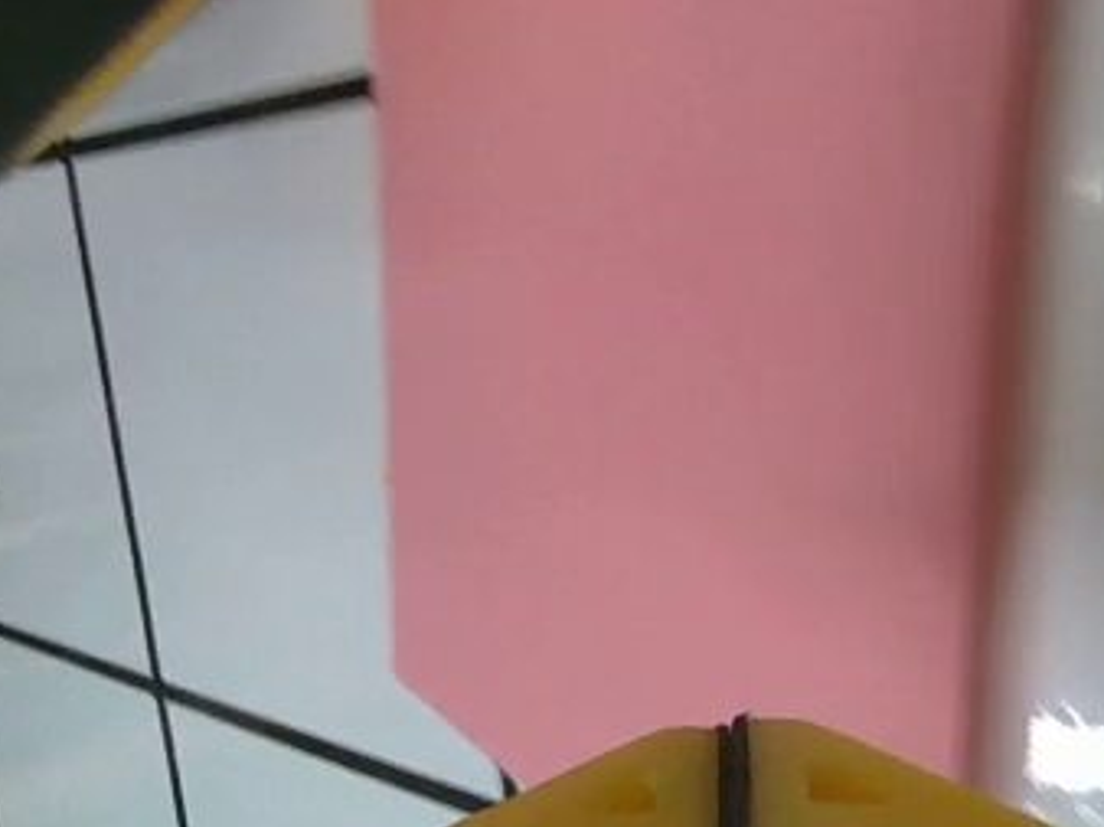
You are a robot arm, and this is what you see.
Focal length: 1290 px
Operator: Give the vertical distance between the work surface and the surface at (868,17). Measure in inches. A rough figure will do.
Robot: 0 inches
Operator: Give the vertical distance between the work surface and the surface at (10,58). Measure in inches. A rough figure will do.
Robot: 2 inches
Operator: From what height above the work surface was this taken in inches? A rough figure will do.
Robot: 4 inches
